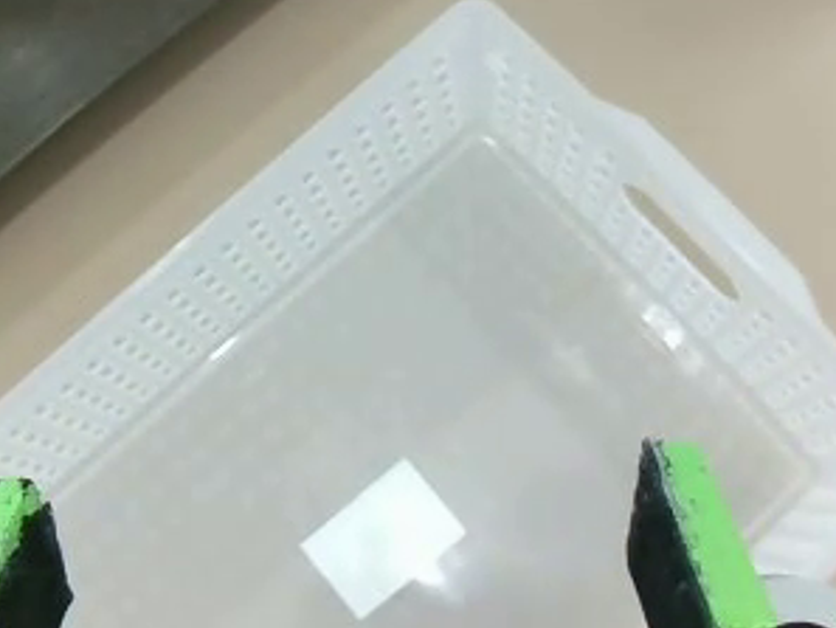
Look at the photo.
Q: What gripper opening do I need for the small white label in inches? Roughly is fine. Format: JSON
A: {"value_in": 2}
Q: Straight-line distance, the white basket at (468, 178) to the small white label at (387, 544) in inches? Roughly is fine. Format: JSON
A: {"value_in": 6}
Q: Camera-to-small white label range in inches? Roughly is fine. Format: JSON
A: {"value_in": 14}
